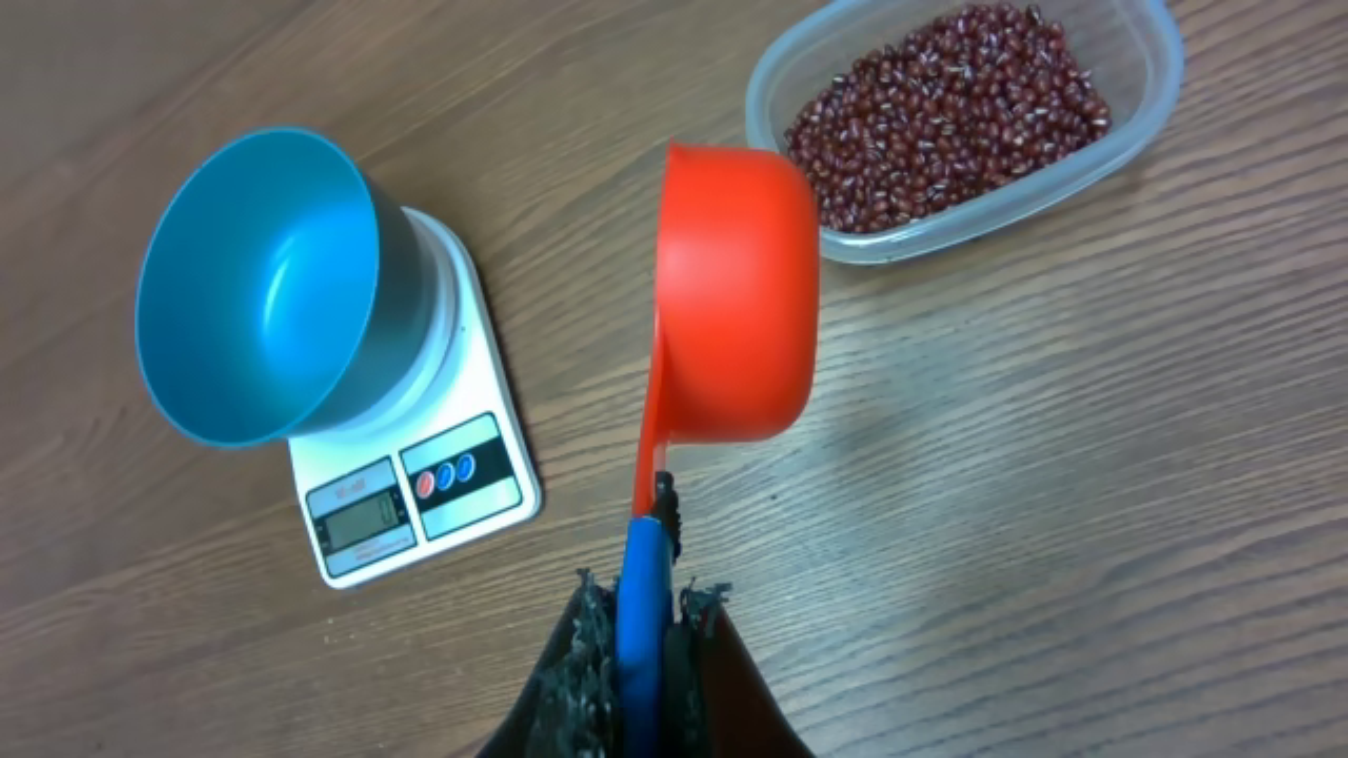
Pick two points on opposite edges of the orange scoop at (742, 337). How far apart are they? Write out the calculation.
Real size ≈ 2.8 cm
Endpoints: (655, 330), (814, 344)
Apparent size = sqrt((814 - 655)^2 + (344 - 330)^2) = 160 px
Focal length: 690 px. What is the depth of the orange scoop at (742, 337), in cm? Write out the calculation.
Distance from the camera = focal length * real size / apparent size = 690 * 2.8 / 160 = 12.1 cm
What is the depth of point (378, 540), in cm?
40.1
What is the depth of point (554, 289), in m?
0.41
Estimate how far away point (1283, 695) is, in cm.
26.8
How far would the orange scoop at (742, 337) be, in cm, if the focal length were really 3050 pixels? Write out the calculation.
Distance from the camera = focal length * real size / apparent size = 3050 * 2.8 / 160 = 53.4 cm
